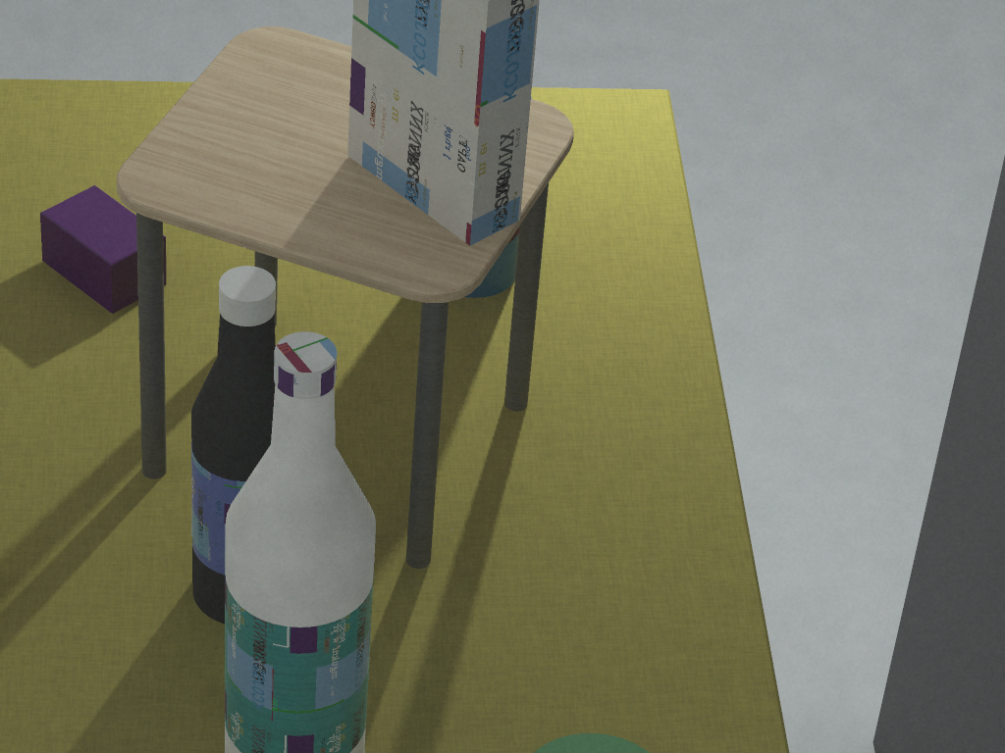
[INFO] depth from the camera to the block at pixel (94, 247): 185 centimeters
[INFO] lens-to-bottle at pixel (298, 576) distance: 144 centimeters
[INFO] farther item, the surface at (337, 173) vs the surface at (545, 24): the surface at (545, 24)
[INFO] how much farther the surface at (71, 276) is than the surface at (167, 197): 28 centimeters
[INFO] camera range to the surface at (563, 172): 201 centimeters
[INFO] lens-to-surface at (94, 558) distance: 170 centimeters
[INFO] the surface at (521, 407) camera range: 182 centimeters
